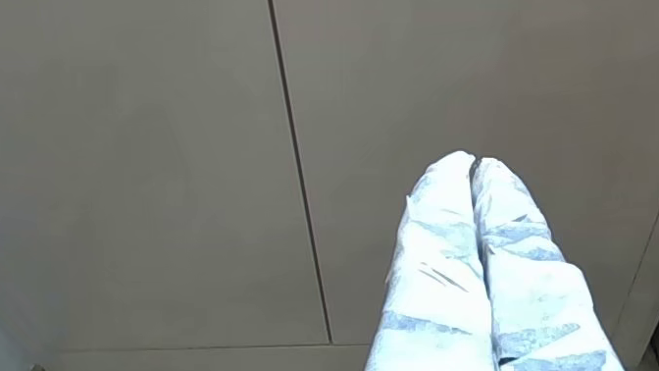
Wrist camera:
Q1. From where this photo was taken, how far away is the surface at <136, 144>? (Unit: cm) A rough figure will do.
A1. 80 centimetres

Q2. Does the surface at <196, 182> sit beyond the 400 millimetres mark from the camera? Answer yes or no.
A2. yes

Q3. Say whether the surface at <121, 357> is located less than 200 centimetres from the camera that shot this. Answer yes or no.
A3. yes

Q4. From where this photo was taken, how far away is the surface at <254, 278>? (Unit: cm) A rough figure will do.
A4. 97 centimetres

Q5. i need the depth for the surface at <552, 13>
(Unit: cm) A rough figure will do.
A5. 62 centimetres

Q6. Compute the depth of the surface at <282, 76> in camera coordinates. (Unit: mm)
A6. 711 millimetres

